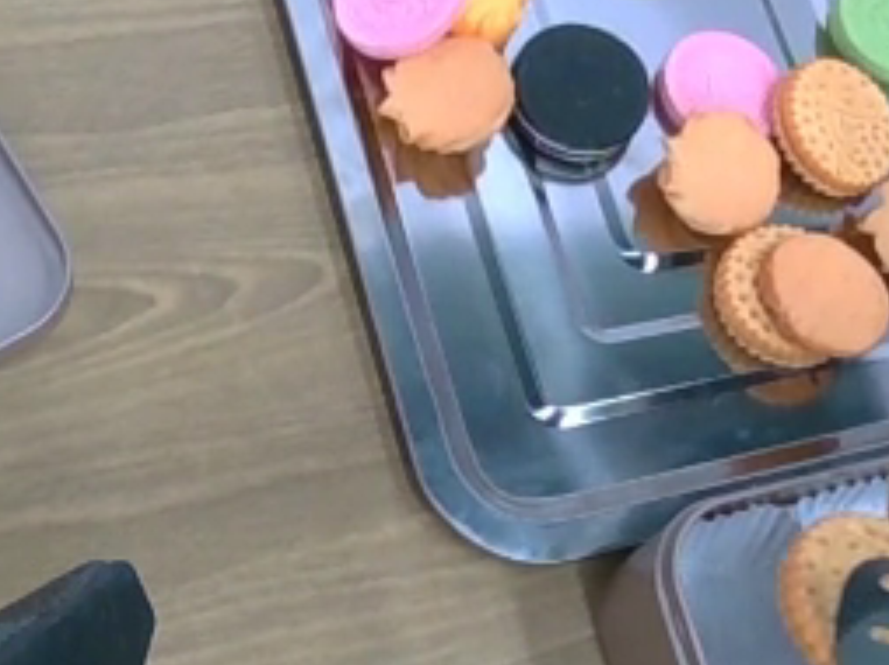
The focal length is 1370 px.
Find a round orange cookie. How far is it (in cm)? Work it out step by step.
Pixel: (834, 113)
Edges: (786, 77), (885, 176)
Span in pixels = √((885 − 786)² + (176 − 77)²) = 140 px
True span ≈ 4.7 cm
Depth = focal length × true span / span in pixels = 1370 × 4.7 / 140 = 46.0 cm
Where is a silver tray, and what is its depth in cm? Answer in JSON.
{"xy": [572, 404], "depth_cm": 41.4}
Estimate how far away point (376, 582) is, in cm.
38.0
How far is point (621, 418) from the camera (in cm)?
41.7
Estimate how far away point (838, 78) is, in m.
0.462
